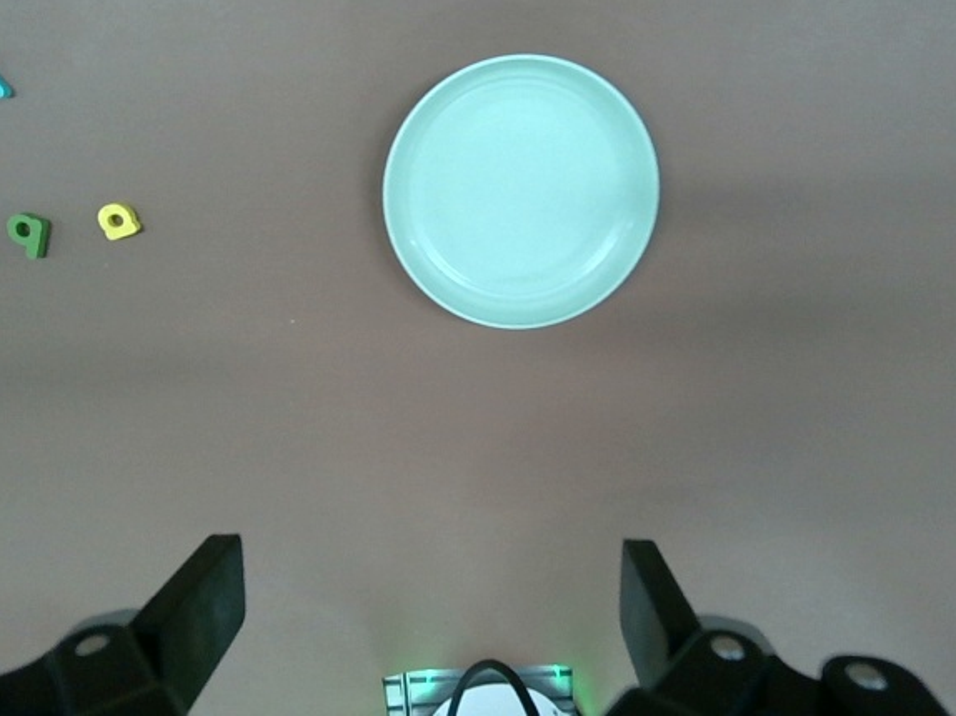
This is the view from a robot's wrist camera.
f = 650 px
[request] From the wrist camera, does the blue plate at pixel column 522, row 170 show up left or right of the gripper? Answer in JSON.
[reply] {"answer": "right"}
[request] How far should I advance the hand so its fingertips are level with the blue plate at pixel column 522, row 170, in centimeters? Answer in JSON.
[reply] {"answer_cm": 33.0}
